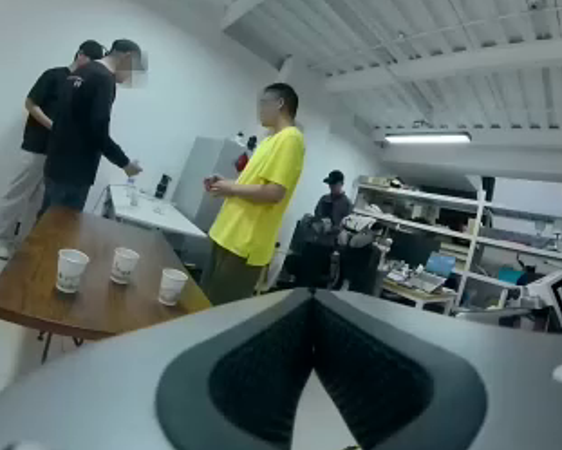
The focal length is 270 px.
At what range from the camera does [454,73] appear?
1859 mm

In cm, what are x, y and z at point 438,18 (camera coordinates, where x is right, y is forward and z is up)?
(123.9, 150.7, 156.6)

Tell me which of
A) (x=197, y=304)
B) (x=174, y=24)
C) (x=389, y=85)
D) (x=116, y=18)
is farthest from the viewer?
(x=389, y=85)

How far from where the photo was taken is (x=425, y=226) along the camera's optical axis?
10.093 ft

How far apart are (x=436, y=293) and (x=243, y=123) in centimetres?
267.8

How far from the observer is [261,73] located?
2850mm

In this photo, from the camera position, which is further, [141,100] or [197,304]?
[141,100]

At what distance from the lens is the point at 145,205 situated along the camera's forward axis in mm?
1982

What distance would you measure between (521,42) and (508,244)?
1993 millimetres

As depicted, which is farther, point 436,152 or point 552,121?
point 436,152

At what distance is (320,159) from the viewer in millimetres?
3457

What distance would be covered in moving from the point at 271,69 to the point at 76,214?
104.77 inches

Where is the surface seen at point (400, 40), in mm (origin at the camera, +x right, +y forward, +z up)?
(1044, 1864, 1579)

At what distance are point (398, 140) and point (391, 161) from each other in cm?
101.5

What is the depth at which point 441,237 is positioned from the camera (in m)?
3.222

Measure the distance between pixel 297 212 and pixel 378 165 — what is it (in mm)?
1971

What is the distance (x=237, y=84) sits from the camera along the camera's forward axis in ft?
8.964

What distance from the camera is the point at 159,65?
2.238 m

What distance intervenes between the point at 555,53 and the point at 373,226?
2030mm

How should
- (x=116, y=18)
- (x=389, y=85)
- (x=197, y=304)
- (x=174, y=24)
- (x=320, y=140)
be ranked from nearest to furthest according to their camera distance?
1. (x=197, y=304)
2. (x=116, y=18)
3. (x=174, y=24)
4. (x=389, y=85)
5. (x=320, y=140)

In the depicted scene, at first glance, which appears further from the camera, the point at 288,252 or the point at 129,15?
the point at 288,252

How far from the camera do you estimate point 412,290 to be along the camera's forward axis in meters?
2.403

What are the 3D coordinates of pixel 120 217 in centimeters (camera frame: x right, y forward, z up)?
(-97.1, 157.0, 0.7)
